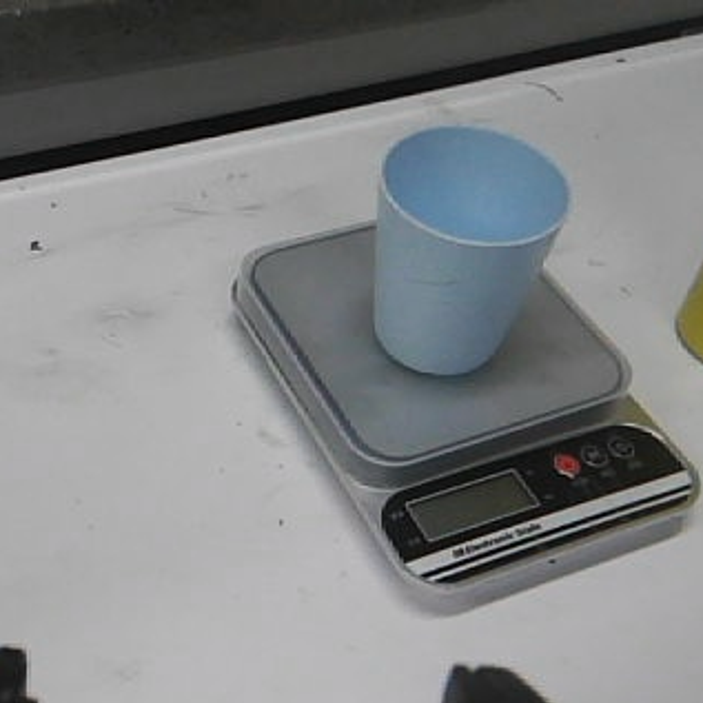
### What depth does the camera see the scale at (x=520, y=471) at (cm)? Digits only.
46.6

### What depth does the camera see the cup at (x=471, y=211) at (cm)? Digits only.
46.3

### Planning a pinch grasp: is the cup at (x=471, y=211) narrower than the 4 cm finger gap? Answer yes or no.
No

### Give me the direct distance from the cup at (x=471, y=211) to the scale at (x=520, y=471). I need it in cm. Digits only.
11.2

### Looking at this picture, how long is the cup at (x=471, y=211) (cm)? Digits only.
10.1

